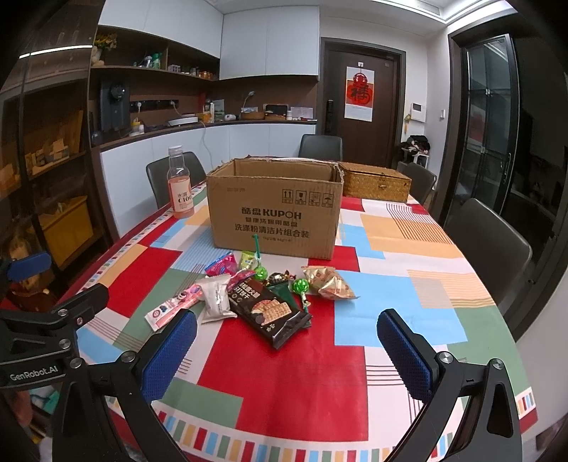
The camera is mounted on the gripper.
<question>Is it the case that the gold packet at (328, 281) lies farther from the camera than the wicker basket at (375, 181)? (yes/no)</question>
<answer>No</answer>
<question>Is it the case that the patterned tablecloth at (309, 373) lies farther from the camera than the dark cracker pack at (268, 311)? (yes/no)</question>
<answer>No</answer>
<question>Is it the case that the open cardboard box at (275, 217) lies farther from the camera than the pink drink bottle at (181, 185)? (yes/no)</question>
<answer>No</answer>
<question>Is it the case that the white pouch at (217, 297) lies farther from the camera than the point at (388, 81)? (yes/no)</question>
<answer>No</answer>
<question>Is it the case that the point at (342, 280) lies farther from the camera than the point at (406, 89)? (yes/no)</question>
<answer>No</answer>
<question>Is it the case that the point at (305, 426) lies farther from the camera than the point at (412, 104)? (yes/no)</question>
<answer>No</answer>
